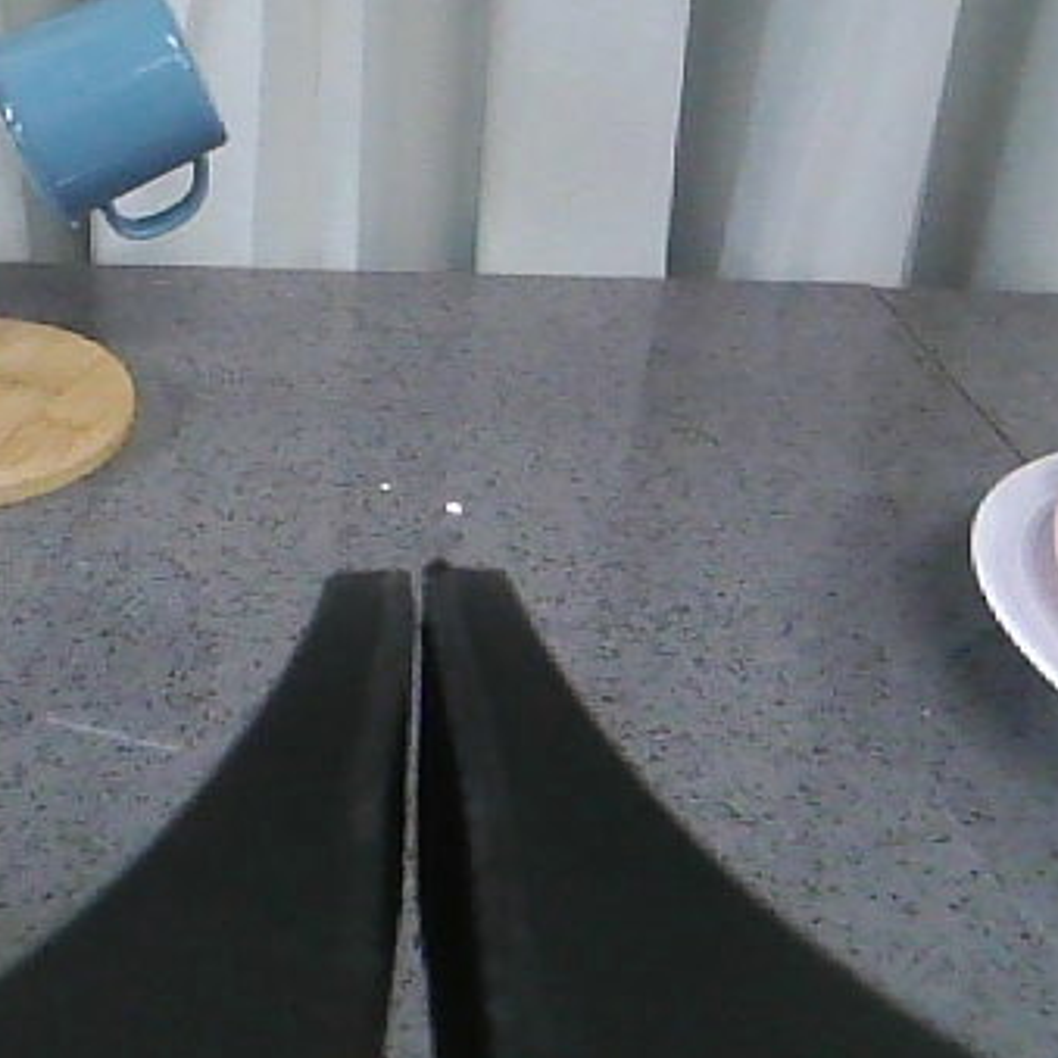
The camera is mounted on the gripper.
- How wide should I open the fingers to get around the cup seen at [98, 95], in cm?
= 6.5
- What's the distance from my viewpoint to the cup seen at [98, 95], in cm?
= 51.6
